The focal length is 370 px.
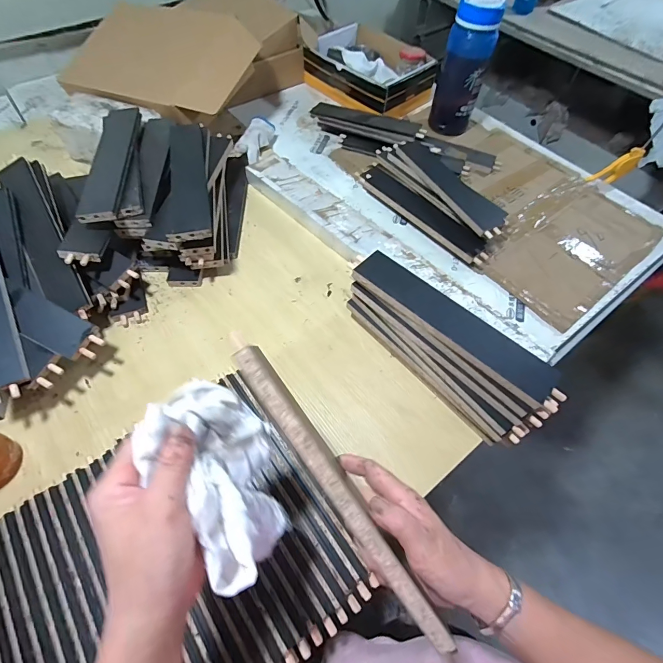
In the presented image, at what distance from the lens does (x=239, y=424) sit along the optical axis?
29.6 cm

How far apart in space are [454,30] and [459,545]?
0.990 metres

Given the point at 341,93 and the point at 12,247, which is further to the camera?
the point at 341,93

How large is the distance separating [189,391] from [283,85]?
3.418 feet

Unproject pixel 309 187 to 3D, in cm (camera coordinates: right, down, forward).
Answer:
(-4.4, -28.9, 73.8)

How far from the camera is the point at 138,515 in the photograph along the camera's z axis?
0.749 ft

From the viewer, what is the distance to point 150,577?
217 millimetres

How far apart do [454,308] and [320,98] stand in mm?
832

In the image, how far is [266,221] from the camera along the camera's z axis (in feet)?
2.418

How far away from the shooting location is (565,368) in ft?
4.964

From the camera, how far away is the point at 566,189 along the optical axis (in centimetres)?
85.5

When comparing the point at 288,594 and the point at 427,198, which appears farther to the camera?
the point at 427,198

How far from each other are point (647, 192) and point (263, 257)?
1862mm

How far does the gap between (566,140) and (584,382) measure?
1142mm

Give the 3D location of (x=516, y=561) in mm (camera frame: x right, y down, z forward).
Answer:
(620, 769, 1232)

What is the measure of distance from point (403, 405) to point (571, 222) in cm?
58.1

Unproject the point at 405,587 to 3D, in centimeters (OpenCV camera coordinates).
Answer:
(5.7, 19.9, 28.6)

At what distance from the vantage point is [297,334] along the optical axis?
602 millimetres

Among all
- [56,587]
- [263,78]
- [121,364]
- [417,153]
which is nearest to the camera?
[56,587]

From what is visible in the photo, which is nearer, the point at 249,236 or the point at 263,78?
the point at 249,236

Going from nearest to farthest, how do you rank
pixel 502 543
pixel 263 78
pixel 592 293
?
pixel 592 293
pixel 263 78
pixel 502 543

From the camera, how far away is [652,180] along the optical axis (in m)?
1.581

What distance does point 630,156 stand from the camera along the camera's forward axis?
0.856 m
